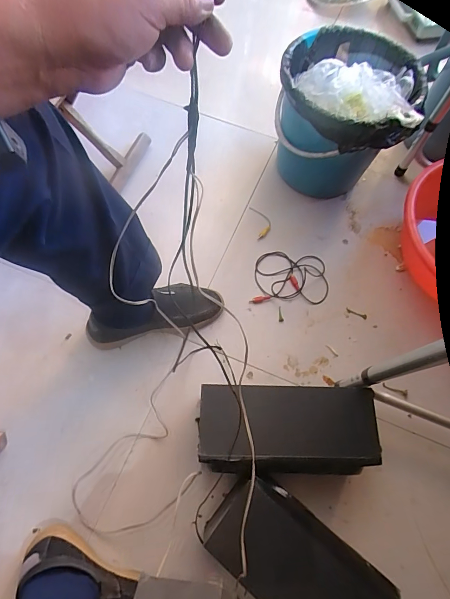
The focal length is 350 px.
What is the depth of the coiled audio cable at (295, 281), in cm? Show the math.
Opposite edges: (254, 275), (328, 282)
Actual span ~ 16.2 cm
Span in the image = sqrt((328 - 254)**2 + (282 - 275)**2) = 74 px
Distance = focal length * actual span / span in the image = 350 * 16.2 / 74 = 76.6 cm
